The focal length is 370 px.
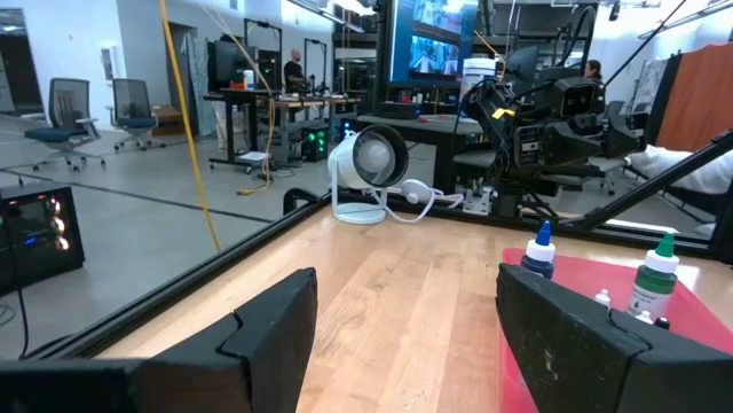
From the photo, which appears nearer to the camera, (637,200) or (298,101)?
(637,200)

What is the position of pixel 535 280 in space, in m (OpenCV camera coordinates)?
(0.041, 0.017, 0.090)

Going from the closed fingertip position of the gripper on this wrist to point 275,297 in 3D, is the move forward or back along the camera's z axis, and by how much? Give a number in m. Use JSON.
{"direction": "back", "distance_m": 0.027}

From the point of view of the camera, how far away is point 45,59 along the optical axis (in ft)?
13.020

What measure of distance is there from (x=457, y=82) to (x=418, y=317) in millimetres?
1222

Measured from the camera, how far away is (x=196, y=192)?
304.5 cm

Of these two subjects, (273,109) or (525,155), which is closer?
(525,155)

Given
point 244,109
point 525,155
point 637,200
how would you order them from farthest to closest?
point 244,109 > point 637,200 > point 525,155

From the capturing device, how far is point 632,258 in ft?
1.961

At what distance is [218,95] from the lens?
3.551 m

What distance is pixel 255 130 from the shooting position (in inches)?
148.66

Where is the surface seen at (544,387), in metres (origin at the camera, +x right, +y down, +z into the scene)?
(0.039, 0.039, 0.081)

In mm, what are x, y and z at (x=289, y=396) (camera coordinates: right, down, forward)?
(-18, 41, 81)

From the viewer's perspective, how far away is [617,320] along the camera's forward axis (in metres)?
0.069

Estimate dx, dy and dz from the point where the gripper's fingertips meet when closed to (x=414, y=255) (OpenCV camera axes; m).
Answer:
(0.057, 0.049, 0.451)

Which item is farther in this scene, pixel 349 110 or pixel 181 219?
pixel 349 110

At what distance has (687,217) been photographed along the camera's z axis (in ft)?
9.181

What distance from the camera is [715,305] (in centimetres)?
47.3

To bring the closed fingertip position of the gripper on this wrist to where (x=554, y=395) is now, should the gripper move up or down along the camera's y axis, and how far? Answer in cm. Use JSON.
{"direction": "down", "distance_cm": 2.0}

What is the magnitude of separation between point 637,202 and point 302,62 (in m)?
4.440

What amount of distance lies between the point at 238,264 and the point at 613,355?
1.602ft

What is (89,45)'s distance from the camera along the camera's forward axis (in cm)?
392.9

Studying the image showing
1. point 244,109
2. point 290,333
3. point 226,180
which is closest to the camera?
point 290,333

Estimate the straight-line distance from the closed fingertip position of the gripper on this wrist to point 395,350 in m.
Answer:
0.275

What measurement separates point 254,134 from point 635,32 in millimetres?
3990

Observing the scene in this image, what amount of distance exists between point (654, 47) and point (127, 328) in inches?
195.26

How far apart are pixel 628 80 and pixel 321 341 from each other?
4395 millimetres
